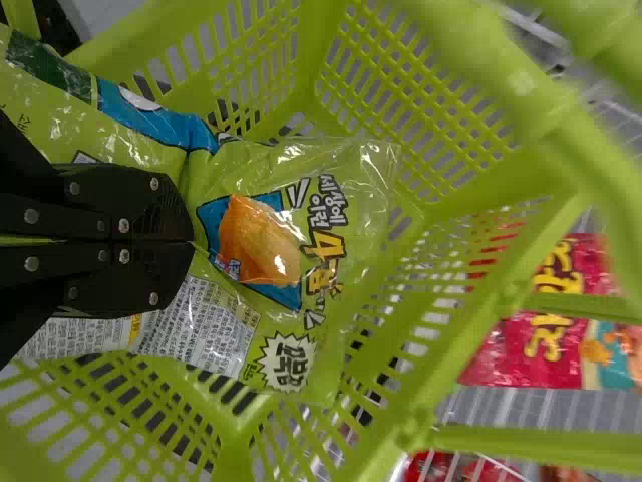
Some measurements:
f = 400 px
Query: Identify the one closer to the camera: the spot at (89, 260) or the spot at (15, 222).
Result: The spot at (15, 222).
Query: At what distance from the camera does the spot at (55, 256) appear? Roughly is fine.
Result: 10cm.
Query: Give the range difference of the spot at (170, 247) relative to the spot at (68, 246). Roughly is fine.
Result: 5cm.
Query: Report the depth value at the spot at (128, 246). Roughly is fine.
Result: 13cm.
Query: Between the spot at (89, 260) and the spot at (170, 247), what's the distance? Roughly is fine.
Result: 4cm.
Query: How far does the camera sit from the spot at (99, 247)? Roughly is fine.
Result: 12cm.
Query: What is the Euclidean distance between the spot at (15, 222) and the spot at (68, 246)? Roughly is fine.
Result: 2cm.
